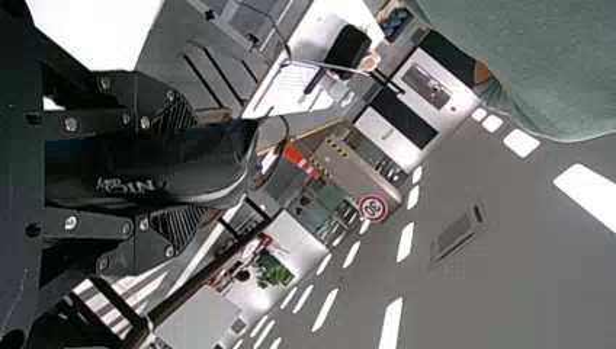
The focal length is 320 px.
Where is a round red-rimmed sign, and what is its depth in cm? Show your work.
Pixel: (372, 205)
Endpoints: (361, 208), (387, 208)
Size in the image = 387 - 361 = 26 px
Physical size ≈ 40.7 cm
Distance from the camera = focal length * physical size / size in the image = 320 * 40.7 / 26 = 500.9 cm
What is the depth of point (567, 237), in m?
2.491
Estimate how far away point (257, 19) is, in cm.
208.3
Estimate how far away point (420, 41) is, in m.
8.731
